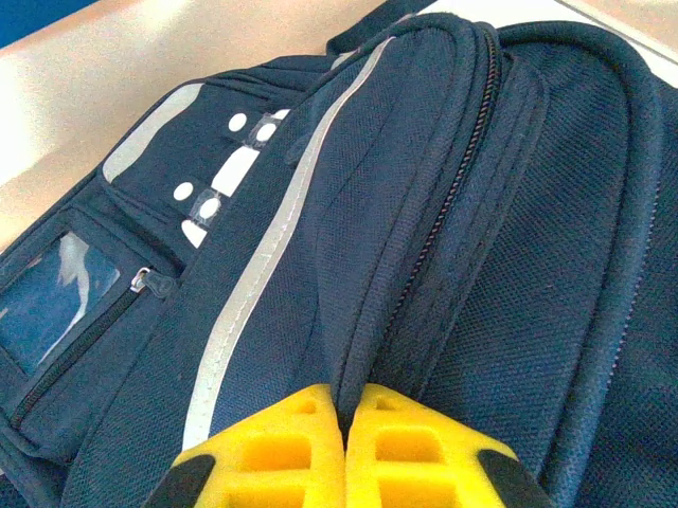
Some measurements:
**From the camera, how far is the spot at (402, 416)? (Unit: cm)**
7.5 cm

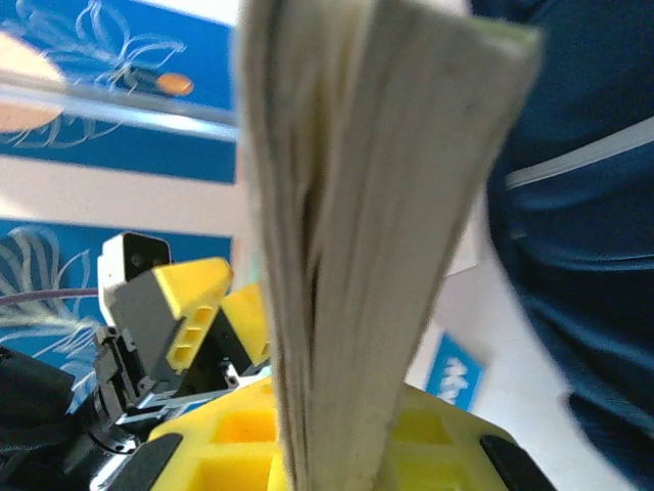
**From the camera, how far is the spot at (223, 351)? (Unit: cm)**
29.0 cm

